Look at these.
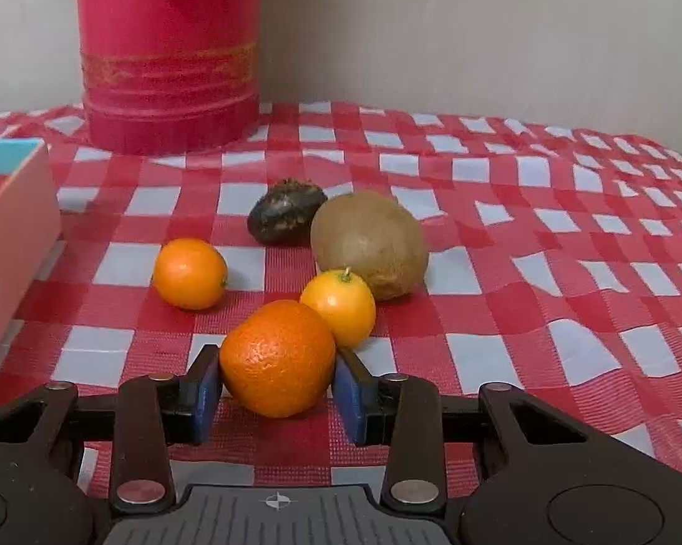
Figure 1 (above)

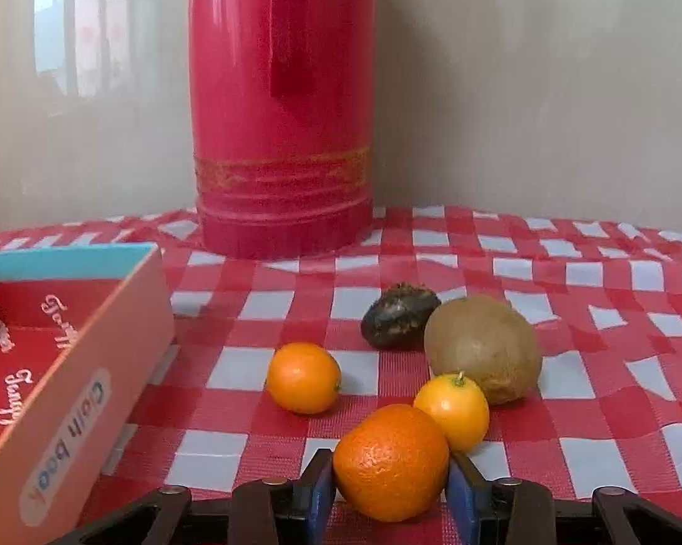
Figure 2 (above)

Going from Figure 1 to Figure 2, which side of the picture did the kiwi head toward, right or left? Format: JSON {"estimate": "right"}
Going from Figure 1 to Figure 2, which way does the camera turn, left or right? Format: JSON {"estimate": "left"}
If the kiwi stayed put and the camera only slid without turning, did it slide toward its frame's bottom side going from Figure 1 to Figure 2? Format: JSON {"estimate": "no"}
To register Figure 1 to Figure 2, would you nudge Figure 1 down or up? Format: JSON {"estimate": "down"}
